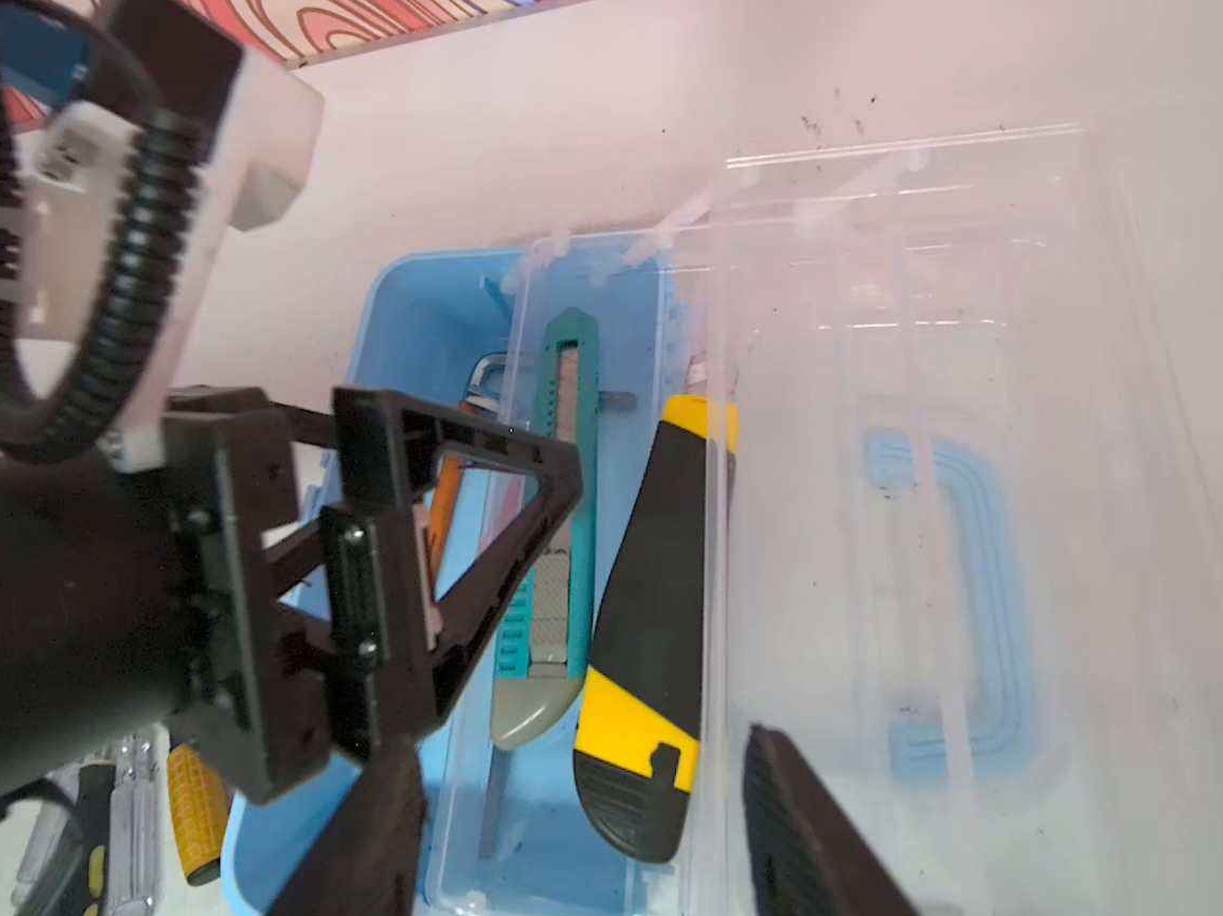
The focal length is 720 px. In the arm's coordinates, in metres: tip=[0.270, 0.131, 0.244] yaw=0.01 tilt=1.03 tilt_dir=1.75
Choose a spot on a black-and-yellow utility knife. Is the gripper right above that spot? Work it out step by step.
Black-and-yellow utility knife: at (643, 689)
Going straight down, the gripper lands at: (697, 800)
Gap right in the picture ≈ -0.014 m
Gap up in the picture ≈ 0.028 m
Picture right, in the arm's axes = (cos(yaw), sin(yaw)) = (cos(0.01), sin(0.01)) = (1.000, 0.010)
Picture up, in the arm's axes = (-sin(yaw), cos(yaw)) = (-0.010, 1.000)
Move = gap right × picture right + gap up × picture up = -0.014 × (1.000, 0.010) + 0.028 × (-0.010, 1.000) = (-0.014, 0.028) m
Target = tip + move = (0.270, 0.131) + (-0.014, 0.028) = (0.256, 0.159) m
Distance to move = √((-0.014)² + 0.028²) = 0.031 m
Lined up (within 0.02 m)? 0.031 ≥ 0.02, so no
